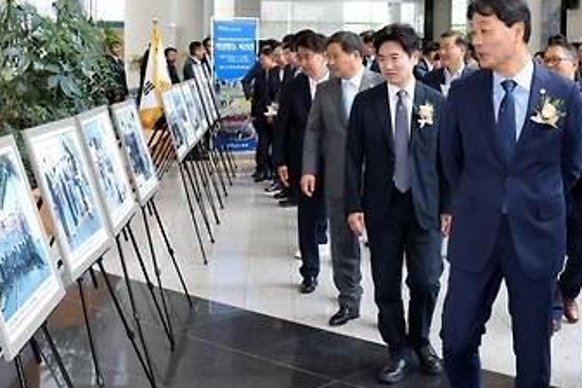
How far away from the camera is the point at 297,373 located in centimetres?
457

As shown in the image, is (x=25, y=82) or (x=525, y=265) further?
(x=25, y=82)

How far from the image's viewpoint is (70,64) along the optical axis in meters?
7.41

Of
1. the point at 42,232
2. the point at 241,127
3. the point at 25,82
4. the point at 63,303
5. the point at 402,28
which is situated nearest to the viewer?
the point at 42,232

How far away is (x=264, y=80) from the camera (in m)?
12.3

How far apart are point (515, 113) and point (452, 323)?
759mm

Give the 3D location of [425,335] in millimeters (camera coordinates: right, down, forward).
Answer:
(629, 661, 4589)

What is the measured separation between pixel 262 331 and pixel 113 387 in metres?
1.11

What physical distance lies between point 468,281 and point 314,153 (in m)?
2.26

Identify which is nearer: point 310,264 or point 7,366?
point 7,366

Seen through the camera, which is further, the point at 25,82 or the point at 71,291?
the point at 25,82

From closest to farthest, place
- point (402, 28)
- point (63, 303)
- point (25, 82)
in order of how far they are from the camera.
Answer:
point (402, 28) < point (63, 303) < point (25, 82)

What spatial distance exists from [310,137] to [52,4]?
10.8 ft

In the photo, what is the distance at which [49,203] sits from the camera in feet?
10.1

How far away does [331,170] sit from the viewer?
5581 mm

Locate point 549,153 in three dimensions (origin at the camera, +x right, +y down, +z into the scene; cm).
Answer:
(87, -14, 327)

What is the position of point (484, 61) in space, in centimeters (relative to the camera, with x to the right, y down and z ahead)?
(64, -44, 326)

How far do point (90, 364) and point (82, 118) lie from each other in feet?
4.75

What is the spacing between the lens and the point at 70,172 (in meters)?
3.40

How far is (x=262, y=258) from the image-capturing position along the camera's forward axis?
286 inches

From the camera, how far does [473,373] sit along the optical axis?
354 centimetres

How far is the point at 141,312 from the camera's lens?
566 cm

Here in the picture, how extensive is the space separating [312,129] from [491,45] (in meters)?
2.34
